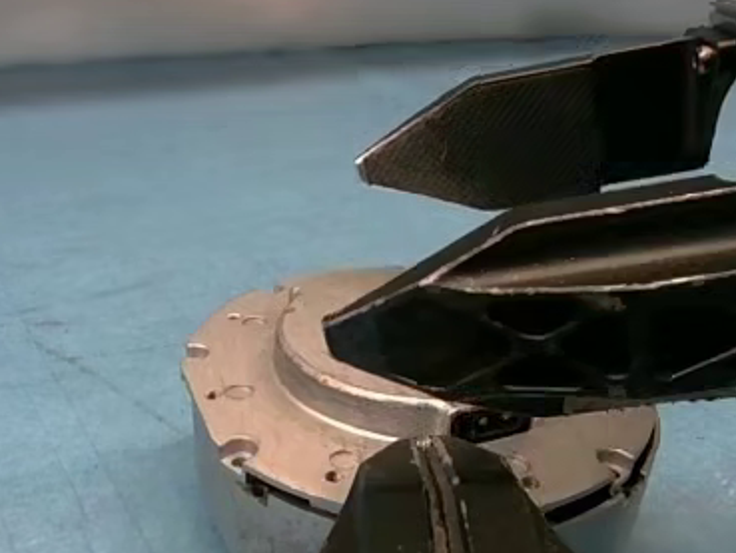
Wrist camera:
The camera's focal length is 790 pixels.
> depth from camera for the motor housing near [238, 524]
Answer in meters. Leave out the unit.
0.136
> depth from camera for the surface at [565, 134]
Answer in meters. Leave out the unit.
0.158
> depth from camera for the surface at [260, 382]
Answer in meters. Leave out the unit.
0.138
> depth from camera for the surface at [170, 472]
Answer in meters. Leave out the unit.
0.182
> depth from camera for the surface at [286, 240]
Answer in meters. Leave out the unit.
0.296
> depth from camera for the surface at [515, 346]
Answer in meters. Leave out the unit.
0.094
